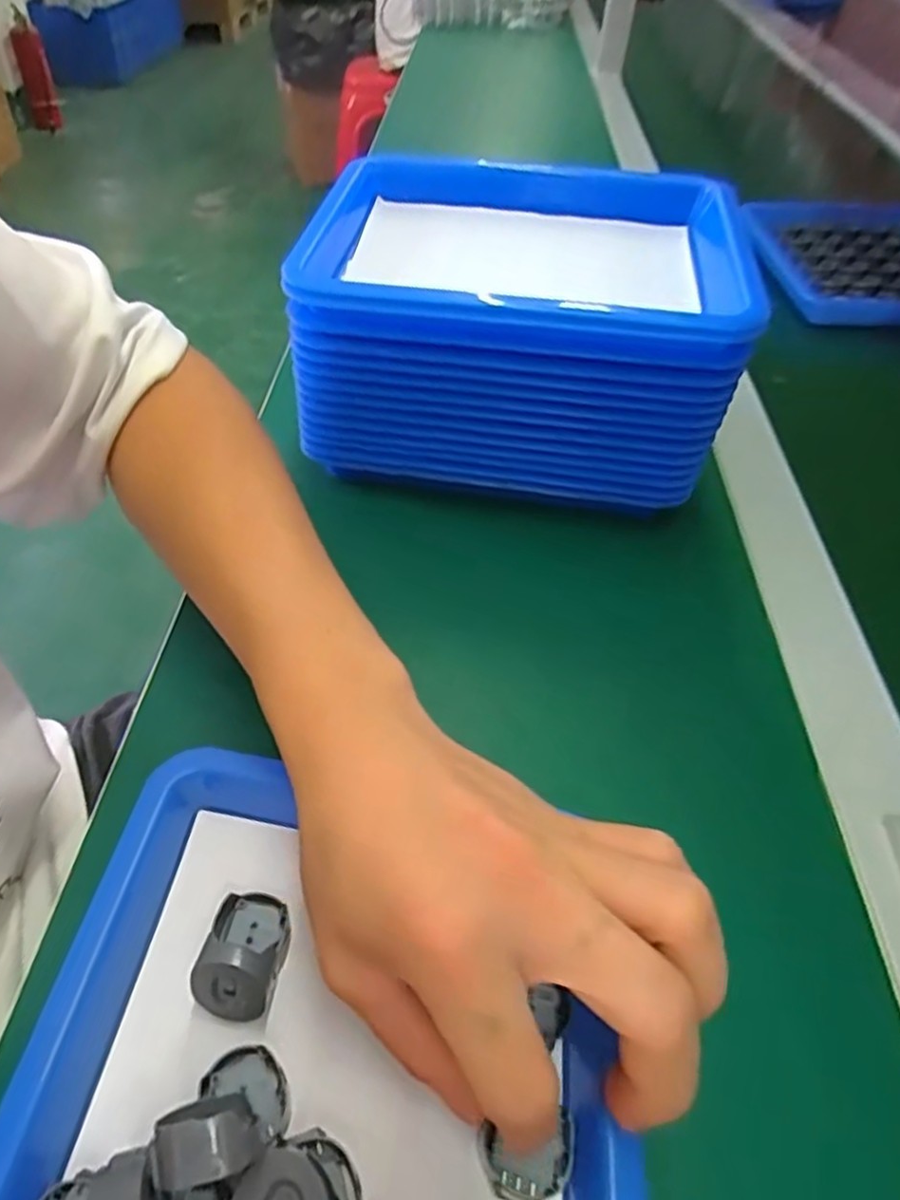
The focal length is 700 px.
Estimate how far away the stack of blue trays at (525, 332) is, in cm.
39.7
